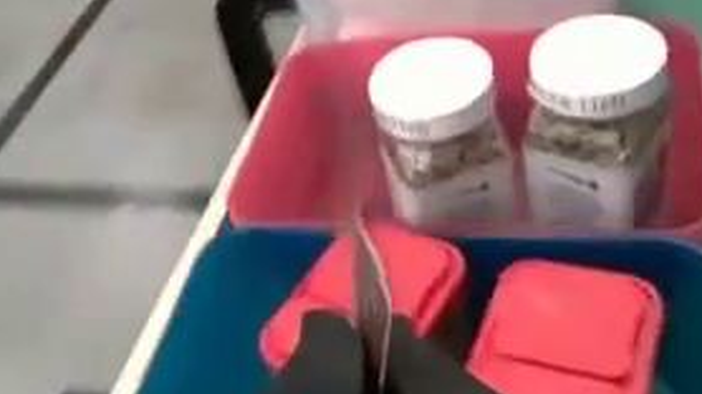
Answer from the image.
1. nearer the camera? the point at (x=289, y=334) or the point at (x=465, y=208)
point at (x=289, y=334)
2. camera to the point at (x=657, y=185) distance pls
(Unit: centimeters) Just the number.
31.5
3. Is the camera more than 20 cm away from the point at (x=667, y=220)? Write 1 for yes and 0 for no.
1
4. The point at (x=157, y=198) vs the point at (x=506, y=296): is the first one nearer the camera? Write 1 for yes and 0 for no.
0
